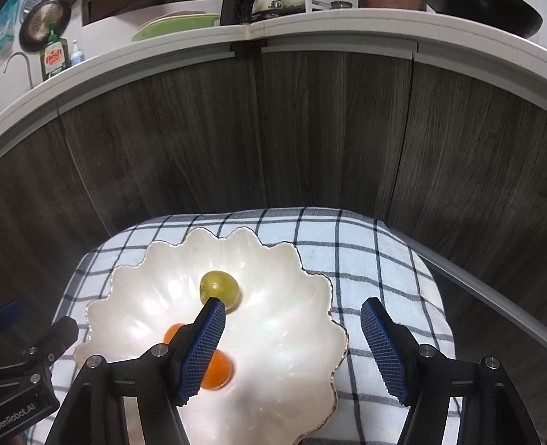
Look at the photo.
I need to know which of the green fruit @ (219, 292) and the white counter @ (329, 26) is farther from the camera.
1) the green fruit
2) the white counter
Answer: 2
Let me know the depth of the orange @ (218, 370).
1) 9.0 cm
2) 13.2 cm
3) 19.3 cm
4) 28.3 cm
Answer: 3
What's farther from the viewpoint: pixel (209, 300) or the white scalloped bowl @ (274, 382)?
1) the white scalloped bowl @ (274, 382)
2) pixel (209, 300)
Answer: 1
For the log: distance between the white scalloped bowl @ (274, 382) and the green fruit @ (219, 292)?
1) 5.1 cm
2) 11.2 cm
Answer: 2
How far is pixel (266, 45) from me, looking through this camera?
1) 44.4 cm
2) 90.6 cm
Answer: 1
